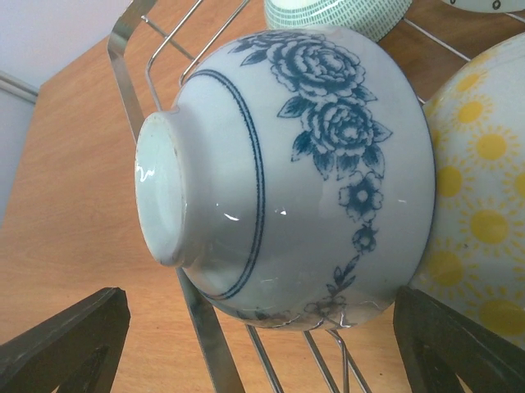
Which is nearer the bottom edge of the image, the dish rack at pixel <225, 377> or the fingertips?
The dish rack at pixel <225, 377> is nearer the bottom of the image than the fingertips.
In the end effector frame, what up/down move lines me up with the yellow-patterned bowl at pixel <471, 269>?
To bring the jaws onto the yellow-patterned bowl at pixel <471, 269> vertically in the wrist view, the gripper should travel 2.2 cm up.
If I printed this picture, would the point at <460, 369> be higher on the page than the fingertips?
No.
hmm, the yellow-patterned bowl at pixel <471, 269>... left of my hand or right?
Measured against the claw, the yellow-patterned bowl at pixel <471, 269> lies right.
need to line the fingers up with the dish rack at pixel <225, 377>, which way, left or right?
Relative to the end effector, the dish rack at pixel <225, 377> falls on the left.
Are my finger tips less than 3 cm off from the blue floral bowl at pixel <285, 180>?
No.
